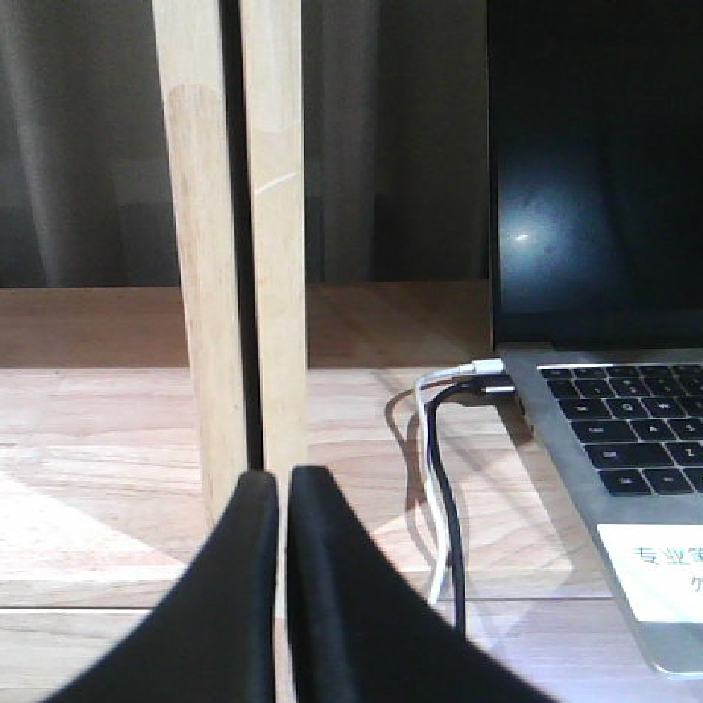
Measured in the wrist cam image, the small white sticker at pixel (x=680, y=573)'s vertical distance from the end effector's aim line is 12.9 centimeters down.
The lateral move that lines the hand up with the small white sticker at pixel (x=680, y=573) is 16.1 centimeters to the right.
In the gripper's forward direction, the gap from the tips to the small white sticker at pixel (x=680, y=573) measures 14.4 centimeters.
